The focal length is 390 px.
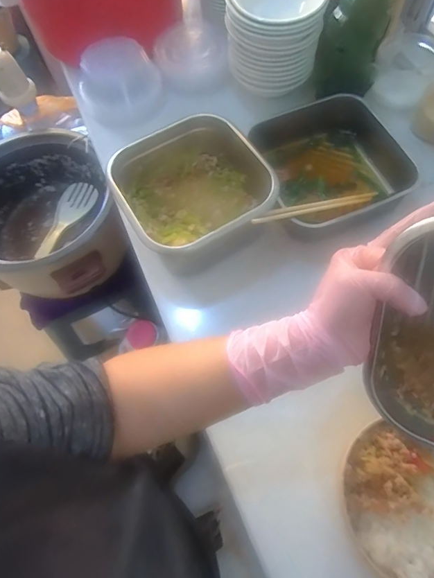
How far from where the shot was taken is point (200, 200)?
584 millimetres

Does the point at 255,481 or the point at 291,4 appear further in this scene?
the point at 291,4

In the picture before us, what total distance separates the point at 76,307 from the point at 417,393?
826 mm

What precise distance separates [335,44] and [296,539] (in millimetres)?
608

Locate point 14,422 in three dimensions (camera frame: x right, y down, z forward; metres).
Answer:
(-0.122, 0.079, 0.248)

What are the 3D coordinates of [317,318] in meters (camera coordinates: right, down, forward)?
(0.074, 0.020, 0.293)

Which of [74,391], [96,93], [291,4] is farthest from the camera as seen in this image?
[96,93]

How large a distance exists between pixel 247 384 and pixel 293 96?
1.735ft

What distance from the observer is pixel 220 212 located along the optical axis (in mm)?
570

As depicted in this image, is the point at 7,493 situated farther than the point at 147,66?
No

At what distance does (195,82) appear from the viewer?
64.7cm

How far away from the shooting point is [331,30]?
1.735ft

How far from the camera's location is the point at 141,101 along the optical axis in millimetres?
622

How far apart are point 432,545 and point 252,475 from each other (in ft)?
0.569

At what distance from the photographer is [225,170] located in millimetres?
577

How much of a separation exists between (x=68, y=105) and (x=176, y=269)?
0.720m

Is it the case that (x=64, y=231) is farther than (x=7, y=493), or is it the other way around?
(x=64, y=231)

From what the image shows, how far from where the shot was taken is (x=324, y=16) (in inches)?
20.84

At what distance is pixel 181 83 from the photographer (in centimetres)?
64.7

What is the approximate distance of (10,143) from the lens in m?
0.852

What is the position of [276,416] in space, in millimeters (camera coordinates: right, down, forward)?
(68, 142, 467)

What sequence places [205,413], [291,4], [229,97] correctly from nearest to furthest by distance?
[205,413], [291,4], [229,97]

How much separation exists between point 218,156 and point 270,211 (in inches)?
6.58
